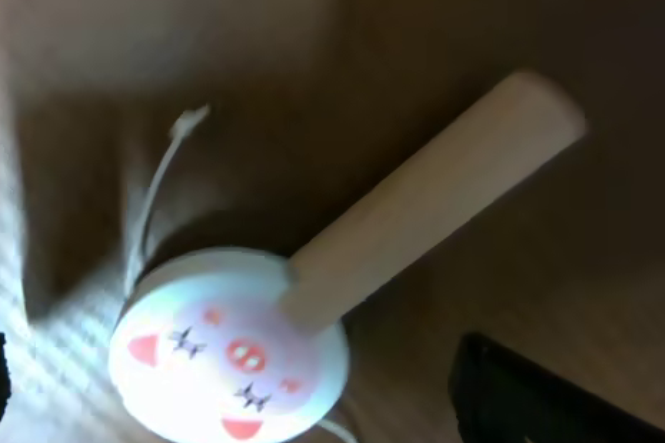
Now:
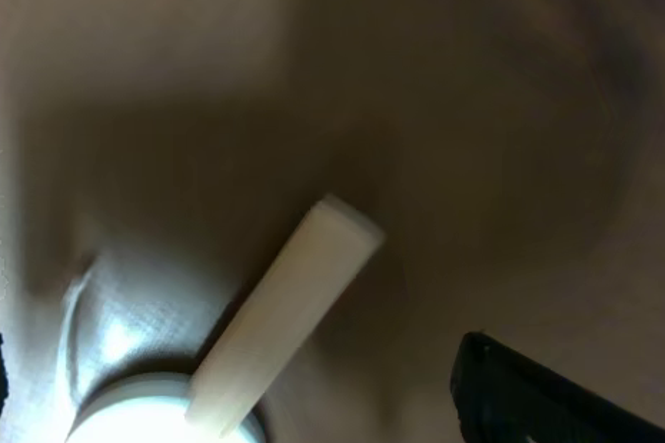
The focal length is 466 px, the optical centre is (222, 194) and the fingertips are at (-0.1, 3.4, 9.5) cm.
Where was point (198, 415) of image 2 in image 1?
[295, 300]
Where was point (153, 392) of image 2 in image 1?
[239, 268]
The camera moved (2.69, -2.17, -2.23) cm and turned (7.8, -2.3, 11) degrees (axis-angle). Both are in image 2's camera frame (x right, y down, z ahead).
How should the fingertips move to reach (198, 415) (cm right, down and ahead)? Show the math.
Same point in image 1: (295, 300)
Lens distortion: small
Without the rotation = (295, 300) rotated by (-7.8, 2.3, -11) degrees = (344, 351)
Parallax in x = 344 − 198 = 146 px
Pixels from centre = 344 − 222 = 122 px
Depth = (focal length × move right − pixels from centre × move ahead) ÷ parallax = (466 × 2.69 − 122 × (-2.23)) ÷ 146 = (1253.54 − (-272.06)) ÷ 146 = 1525.6 ÷ 146 = 10.4 cm
Right of the camera = (x − centre x) × depth ÷ focal length = (198 − 222) × 10.4 ÷ 466 = -0.5 cm
Down from the camera = (y − centre y) × depth ÷ focal length = (415 − 194) × 10.4 ÷ 466 = 4.9 cm
From the fingertips = (right, down, depth) − fingertips = (-0.5, 4.9, 10.4) − (-0.1, 3.4, 9.5) = (-0.4, 1.5, 0.9) cm
Between the fingers? no
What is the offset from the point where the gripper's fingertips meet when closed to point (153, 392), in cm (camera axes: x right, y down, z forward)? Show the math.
Same point in image 1: (239, 268)
Lens distortion: small
Without the rotation = (239, 268) rotated by (-7.8, 2.3, -11) degrees = (279, 328)
Parallax in x = 279 − 153 = 126 px
Pixels from centre = 279 − 222 = 57 px
Depth = (focal length × move right − pixels from centre × move ahead) ÷ parallax = (466 × 2.69 − 57 × (-2.23)) ÷ 126 = (1253.54 − (-127.11)) ÷ 126 = 1380.65 ÷ 126 = 11.0 cm
Right of the camera = (x − centre x) × depth ÷ focal length = (153 − 222) × 11.0 ÷ 466 = -1.6 cm
Down from the camera = (y − centre y) × depth ÷ focal length = (392 − 194) × 11.0 ÷ 466 = 4.7 cm
From the fingertips = (right, down, depth) − fingertips = (-1.6, 4.7, 11.0) − (-0.1, 3.4, 9.5) = (-1.5, 1.3, 1.5) cm
Between the fingers? no
